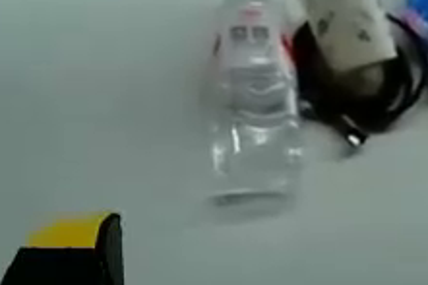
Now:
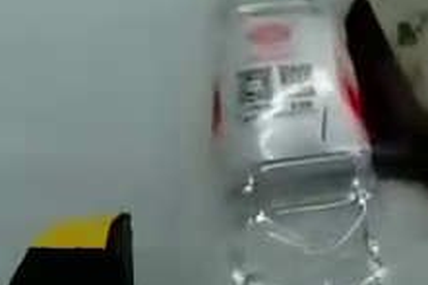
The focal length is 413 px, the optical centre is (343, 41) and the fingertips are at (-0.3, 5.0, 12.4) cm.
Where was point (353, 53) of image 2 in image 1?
[296, 48]
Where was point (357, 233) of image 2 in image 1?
[288, 138]
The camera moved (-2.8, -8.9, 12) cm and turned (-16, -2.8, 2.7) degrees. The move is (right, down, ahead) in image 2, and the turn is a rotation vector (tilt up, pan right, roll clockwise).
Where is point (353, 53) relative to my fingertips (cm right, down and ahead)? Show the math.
Match in image 1: (296, 48)
Lens distortion: small
Without the rotation = (296, 48) rotated by (16, 2.8, -2.7) degrees = (313, -68)
Shift in y = -68 - 53 = -121 px
Pixels from centre = -68 - 41 = -109 px
Depth = (focal length * move down - pixels from centre * move ahead) / shift = (413 * (-8.9) - (-109) * 12) / (-121) = (-3675.7 - (-1308)) / (-121) = -2367.7 / (-121) = 19.6 cm
Right of the camera = (x - centre x) * depth / focal length = (353 - 343) * 19.6 / 413 = 0.5 cm
Down from the camera = (y - centre y) * depth / focal length = (53 - 41) * 19.6 / 413 = 0.6 cm
From the fingertips = (right, down, depth) - fingertips = (0.5, 0.6, 19.6) - (-0.3, 5.0, 12.4) = (0.8, -4.4, 7.2) cm
Would closing now pinch that exact spot? no
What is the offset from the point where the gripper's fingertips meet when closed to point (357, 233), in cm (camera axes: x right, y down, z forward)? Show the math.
Match in image 1: (288, 138)
Lens distortion: noticeable, but triangulation still works here
Without the rotation = (288, 138) rotated by (16, 2.8, -2.7) degrees = (312, 23)
Shift in y = 23 - 233 = -210 px
Pixels from centre = 23 - 41 = -18 px
Depth = (focal length * move down - pixels from centre * move ahead) / shift = (413 * (-8.9) - (-18) * 12) / (-210) = (-3675.7 - (-216)) / (-210) = -3459.7 / (-210) = 16.5 cm
Right of the camera: about 0.6 cm
Down from the camera: about 8.3 cm
From the fingertips = (right, down, depth) - fingertips = (0.6, 8.3, 16.5) - (-0.3, 5.0, 12.4) = (0.9, 3.3, 4.1) cm
Would closing now pinch that exact spot? no
